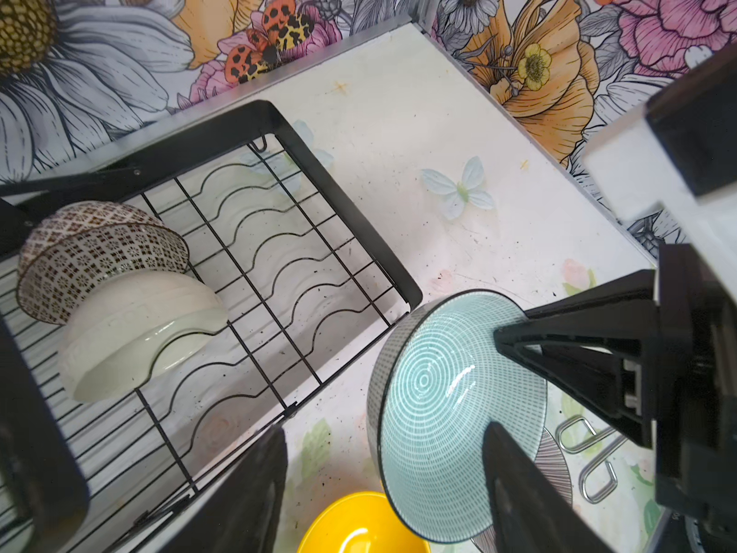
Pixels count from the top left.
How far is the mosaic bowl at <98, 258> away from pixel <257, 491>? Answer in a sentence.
Measured in 3D, the distance from the mosaic bowl at <98, 258> to pixel <257, 491> is 26.4 centimeters.
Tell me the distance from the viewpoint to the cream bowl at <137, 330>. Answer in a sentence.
The camera sees the cream bowl at <137, 330> at a depth of 22.1 centimeters.
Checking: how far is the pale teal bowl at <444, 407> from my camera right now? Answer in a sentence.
The camera sees the pale teal bowl at <444, 407> at a depth of 19.2 centimeters.
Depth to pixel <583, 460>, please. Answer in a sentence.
The camera's distance to pixel <583, 460> comes out to 34.4 centimeters.
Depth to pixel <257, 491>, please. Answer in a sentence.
The camera sees pixel <257, 491> at a depth of 7.2 centimeters.
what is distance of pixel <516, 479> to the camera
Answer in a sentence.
Relative to the camera, pixel <516, 479> sits at a depth of 7.7 centimeters.
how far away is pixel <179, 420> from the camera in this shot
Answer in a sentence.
Relative to the camera, pixel <179, 420> sits at a depth of 30.9 centimeters.
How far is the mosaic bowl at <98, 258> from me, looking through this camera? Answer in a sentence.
The mosaic bowl at <98, 258> sits 25.3 centimeters from the camera.
